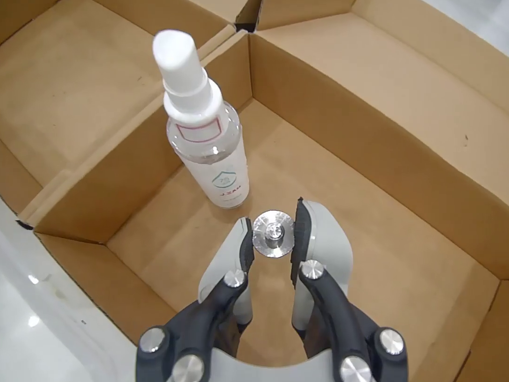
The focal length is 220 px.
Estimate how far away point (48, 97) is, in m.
0.221
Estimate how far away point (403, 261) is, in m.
0.198
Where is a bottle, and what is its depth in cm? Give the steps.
Location: (203, 125)
Opposite edges: (167, 137), (226, 102)
Size in the image = sqrt((226 - 167)**2 + (137 - 102)**2) = 69 px
Physical size ~ 3.4 cm
Distance from the camera = focal length * physical size / size in the image = 220 * 3.4 / 69 = 10.8 cm
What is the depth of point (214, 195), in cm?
16.8
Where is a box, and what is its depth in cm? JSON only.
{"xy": [448, 165], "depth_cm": 15.3}
